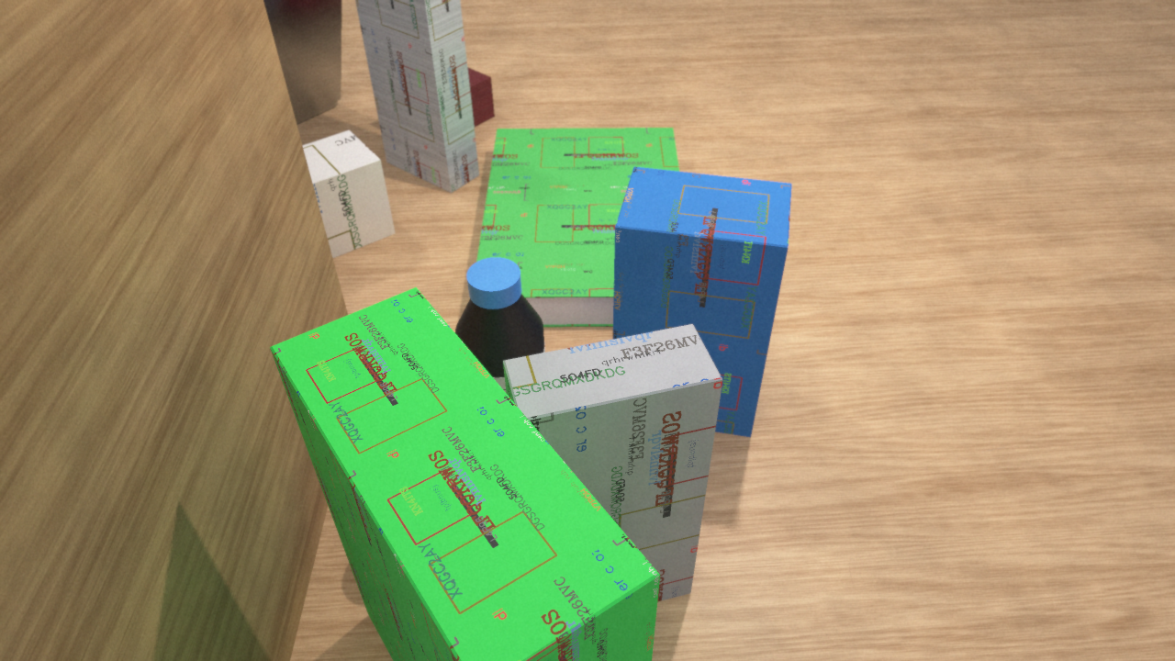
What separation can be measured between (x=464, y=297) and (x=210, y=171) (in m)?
0.314

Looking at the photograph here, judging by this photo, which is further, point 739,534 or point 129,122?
point 739,534

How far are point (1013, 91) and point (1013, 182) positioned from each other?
18.9 cm

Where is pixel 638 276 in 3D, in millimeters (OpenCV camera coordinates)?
(30, -31, 488)

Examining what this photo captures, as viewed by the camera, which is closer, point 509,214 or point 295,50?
point 509,214

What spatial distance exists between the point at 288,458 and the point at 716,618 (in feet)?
0.822

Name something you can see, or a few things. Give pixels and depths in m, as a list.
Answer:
- box (705, 272): 0.475 m

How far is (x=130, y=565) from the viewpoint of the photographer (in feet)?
0.964

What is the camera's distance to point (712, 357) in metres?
0.519

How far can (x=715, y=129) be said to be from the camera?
0.857 metres

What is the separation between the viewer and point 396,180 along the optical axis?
793 mm

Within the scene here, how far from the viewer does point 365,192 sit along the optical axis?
68.9 cm

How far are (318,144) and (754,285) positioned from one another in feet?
1.338

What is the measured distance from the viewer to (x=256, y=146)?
0.417 metres

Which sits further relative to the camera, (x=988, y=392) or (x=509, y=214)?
(x=509, y=214)

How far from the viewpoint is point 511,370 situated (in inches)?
14.24

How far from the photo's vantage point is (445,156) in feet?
2.458

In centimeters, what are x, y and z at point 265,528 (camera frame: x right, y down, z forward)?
(-16.1, 9.9, 42.0)
